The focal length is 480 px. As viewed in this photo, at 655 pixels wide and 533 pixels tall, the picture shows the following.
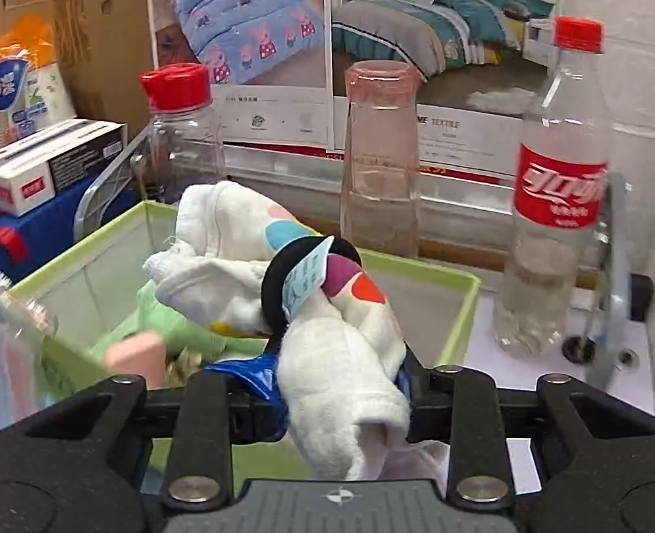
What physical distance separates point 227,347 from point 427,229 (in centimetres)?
19.2

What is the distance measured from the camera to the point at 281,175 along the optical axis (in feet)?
1.428

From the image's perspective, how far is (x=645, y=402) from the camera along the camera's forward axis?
0.296 metres

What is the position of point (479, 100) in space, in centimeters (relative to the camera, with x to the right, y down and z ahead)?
(13.3, -14.4, 39.8)

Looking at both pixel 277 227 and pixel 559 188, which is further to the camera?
pixel 559 188

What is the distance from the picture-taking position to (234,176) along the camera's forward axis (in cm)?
45.5

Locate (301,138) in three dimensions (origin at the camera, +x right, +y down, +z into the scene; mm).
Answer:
(-26, -127, 475)

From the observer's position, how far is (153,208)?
38.9cm

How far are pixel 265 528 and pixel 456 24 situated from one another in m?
0.409

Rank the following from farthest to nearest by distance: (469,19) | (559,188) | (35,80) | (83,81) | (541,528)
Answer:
1. (83,81)
2. (35,80)
3. (469,19)
4. (559,188)
5. (541,528)

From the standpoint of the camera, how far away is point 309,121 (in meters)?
0.463

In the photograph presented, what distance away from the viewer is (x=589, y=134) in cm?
25.2

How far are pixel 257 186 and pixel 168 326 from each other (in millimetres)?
173

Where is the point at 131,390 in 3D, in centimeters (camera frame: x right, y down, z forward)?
(-3.7, 2.4, 8.6)

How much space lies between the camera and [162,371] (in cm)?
30.7

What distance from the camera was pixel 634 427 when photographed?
6.9 centimetres

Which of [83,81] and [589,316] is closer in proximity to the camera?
[589,316]

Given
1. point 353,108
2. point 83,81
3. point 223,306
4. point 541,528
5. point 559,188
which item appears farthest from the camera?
point 83,81

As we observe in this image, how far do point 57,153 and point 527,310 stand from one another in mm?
440

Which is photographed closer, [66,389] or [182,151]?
[66,389]

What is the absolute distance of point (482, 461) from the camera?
0.064 meters

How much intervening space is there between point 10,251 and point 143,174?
147 mm

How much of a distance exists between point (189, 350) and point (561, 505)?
0.926 feet
